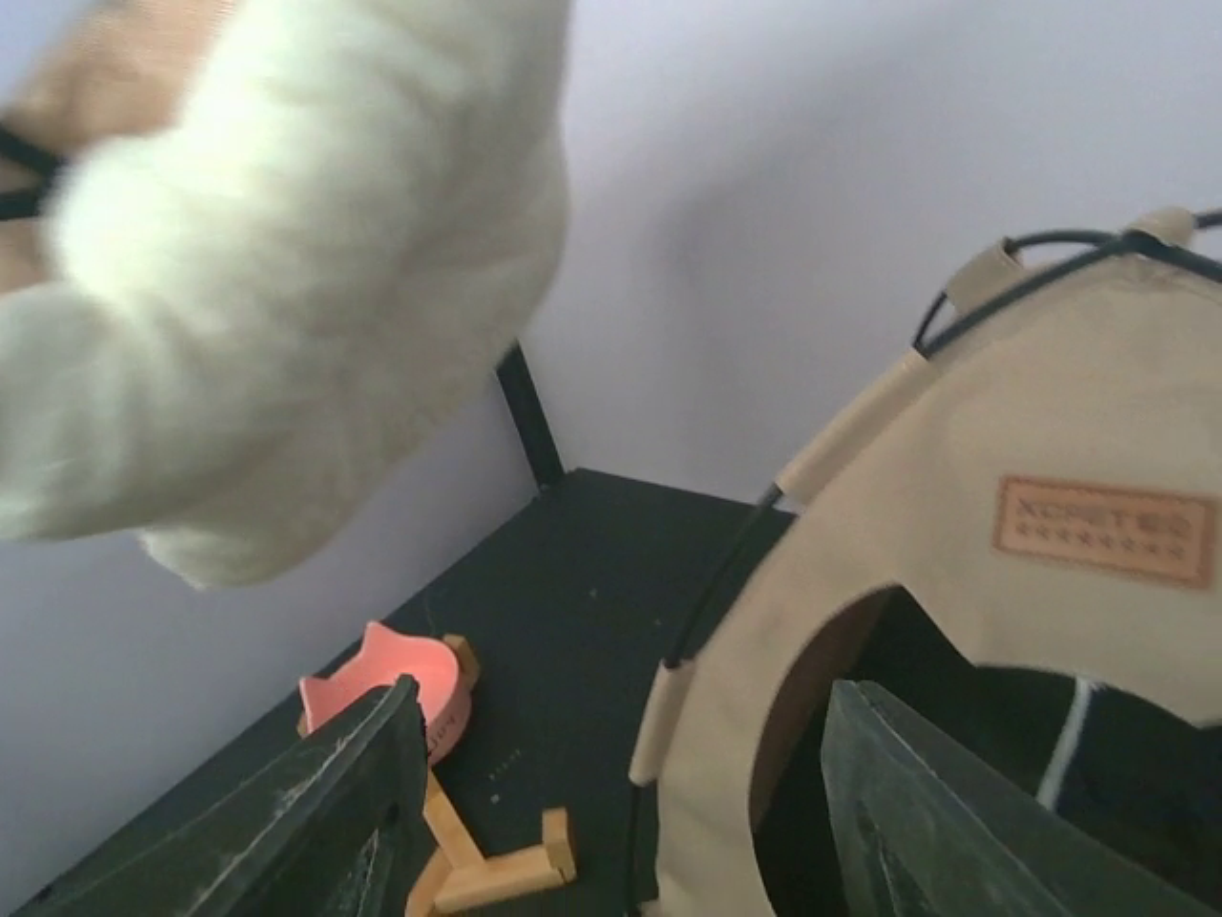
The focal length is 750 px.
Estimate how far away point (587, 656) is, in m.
0.66
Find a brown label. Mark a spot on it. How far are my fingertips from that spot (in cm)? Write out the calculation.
Where the fingertips would meet: at (624, 721), depth ≈ 9.6 cm
Brown label: at (1104, 532), depth ≈ 25.0 cm
Ahead = object depth − fingertip depth = 25.0 − 9.6 = 15.4 cm
Right of the fingertips ≈ 16.6 cm
Down from the fingertips ≈ -0.9 cm
Distance = √(ahead² + right² + down²) = √(15.4² + 16.6² + (-0.9)²) = 22.7 cm
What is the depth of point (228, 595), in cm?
74.0
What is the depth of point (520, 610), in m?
0.74
